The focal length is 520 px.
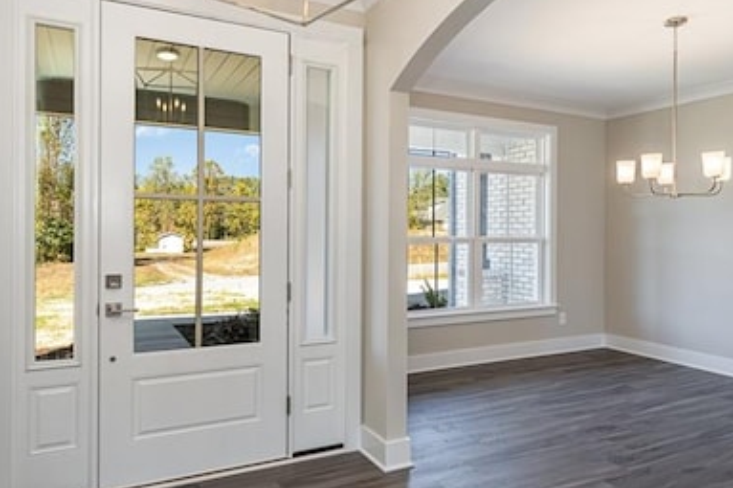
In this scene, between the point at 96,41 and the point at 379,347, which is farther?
the point at 379,347

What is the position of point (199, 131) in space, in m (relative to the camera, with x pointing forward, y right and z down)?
(2.77, -0.90, -0.62)

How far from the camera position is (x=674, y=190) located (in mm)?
5093

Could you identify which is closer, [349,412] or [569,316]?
[349,412]

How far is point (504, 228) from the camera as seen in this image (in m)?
5.67

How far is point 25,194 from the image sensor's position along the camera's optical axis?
2371 millimetres

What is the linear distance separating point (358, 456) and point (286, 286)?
1.11 metres

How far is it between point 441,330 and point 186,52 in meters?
3.51

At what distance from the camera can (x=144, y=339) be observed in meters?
2.68

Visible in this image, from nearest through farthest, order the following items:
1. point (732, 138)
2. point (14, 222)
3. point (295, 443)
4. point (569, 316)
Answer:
point (14, 222) → point (295, 443) → point (732, 138) → point (569, 316)

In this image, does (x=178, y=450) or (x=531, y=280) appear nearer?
(x=178, y=450)

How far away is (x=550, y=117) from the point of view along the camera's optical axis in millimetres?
5673

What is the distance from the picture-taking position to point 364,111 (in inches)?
125

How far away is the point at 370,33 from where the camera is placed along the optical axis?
3.11 meters

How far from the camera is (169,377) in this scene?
2.73 meters

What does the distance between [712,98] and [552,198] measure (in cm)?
174

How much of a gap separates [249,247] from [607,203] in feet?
15.6

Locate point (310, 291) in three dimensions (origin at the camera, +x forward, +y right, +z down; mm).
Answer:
(3096, -334, 281)

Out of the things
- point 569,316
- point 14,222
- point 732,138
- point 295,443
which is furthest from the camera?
point 569,316

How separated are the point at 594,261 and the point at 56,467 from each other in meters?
5.51

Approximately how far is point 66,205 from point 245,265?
94 centimetres

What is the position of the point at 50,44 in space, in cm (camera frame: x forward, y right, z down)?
(244, -153, -97)

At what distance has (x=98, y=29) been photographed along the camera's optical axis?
2501 mm
